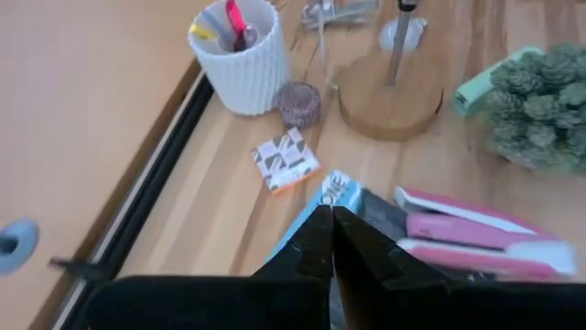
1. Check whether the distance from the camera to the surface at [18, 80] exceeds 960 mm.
no
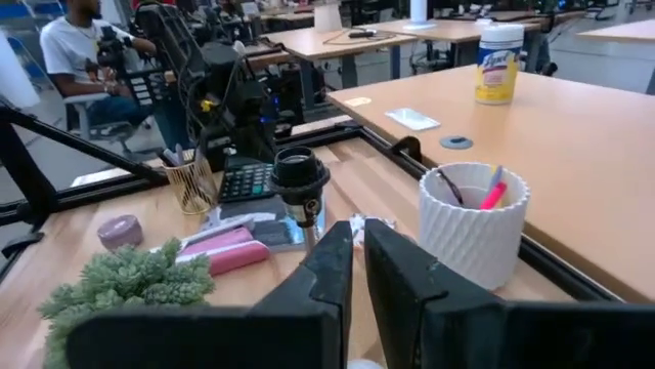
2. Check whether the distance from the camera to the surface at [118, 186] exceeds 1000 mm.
no
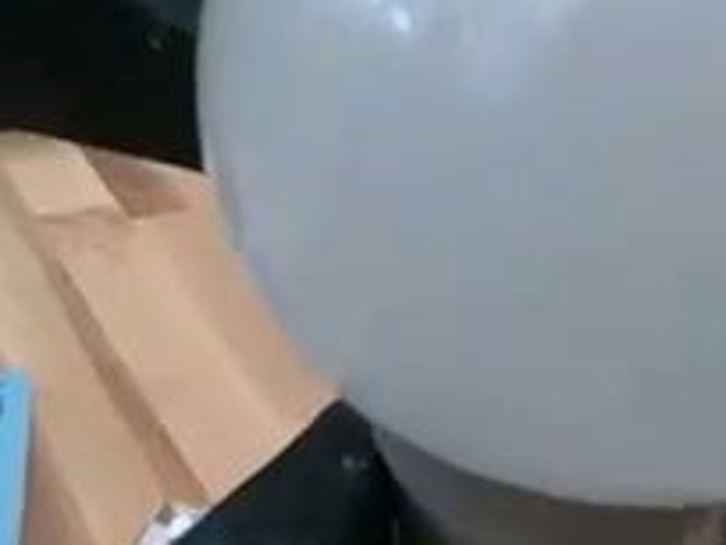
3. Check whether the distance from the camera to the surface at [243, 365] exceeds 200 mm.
yes
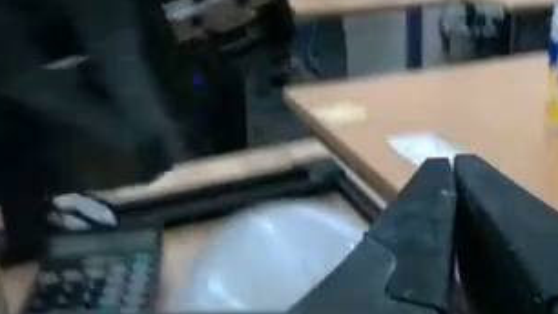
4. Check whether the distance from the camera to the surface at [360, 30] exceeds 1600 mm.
yes
